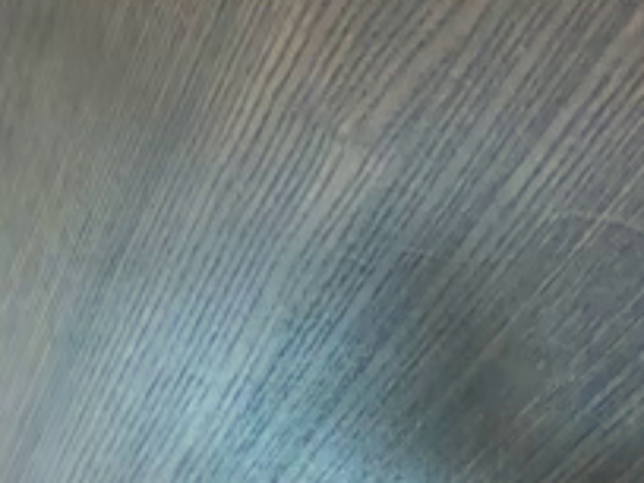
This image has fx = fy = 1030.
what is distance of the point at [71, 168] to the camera Roughly 27.7 cm from the viewpoint.
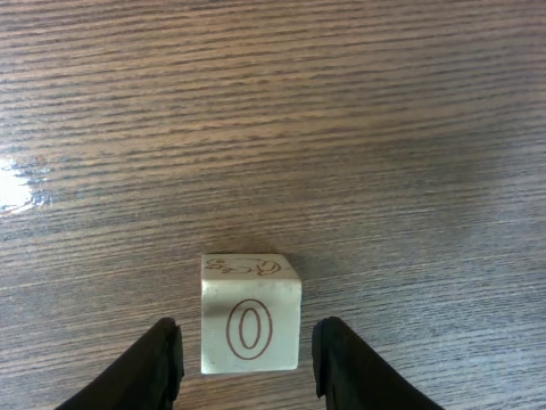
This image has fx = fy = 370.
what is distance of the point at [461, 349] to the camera Roughly 16.0 cm from the viewpoint.
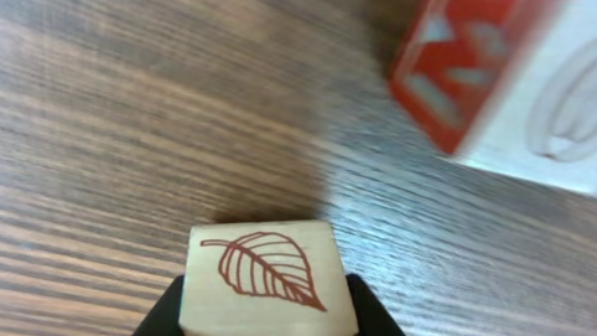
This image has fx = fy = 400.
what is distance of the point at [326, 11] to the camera Roughly 7.5 cm from the viewpoint.
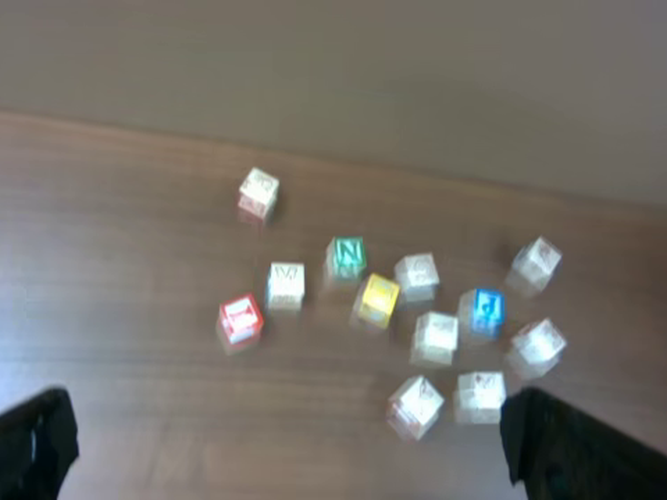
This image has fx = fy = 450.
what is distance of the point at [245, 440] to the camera Roughly 37.3 cm from the viewpoint.
